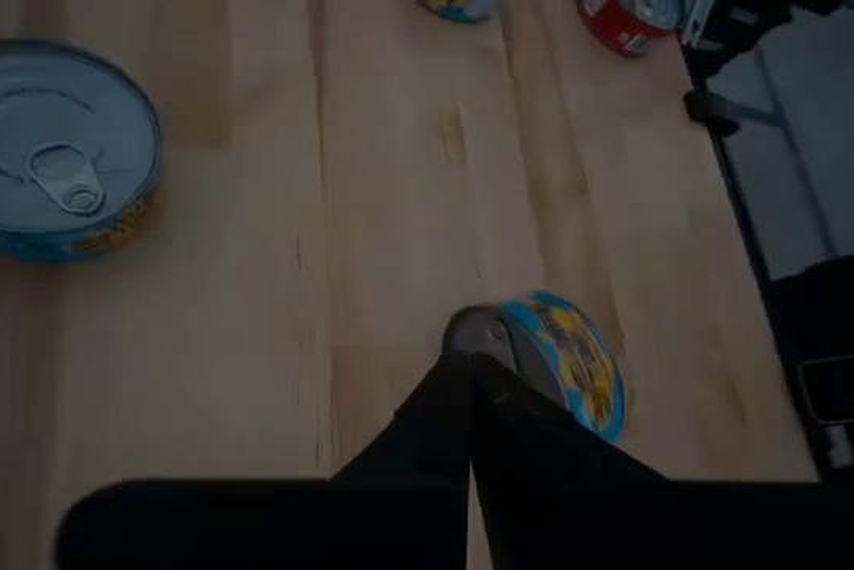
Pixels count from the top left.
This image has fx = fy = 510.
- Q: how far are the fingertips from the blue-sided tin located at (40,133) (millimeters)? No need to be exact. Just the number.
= 201
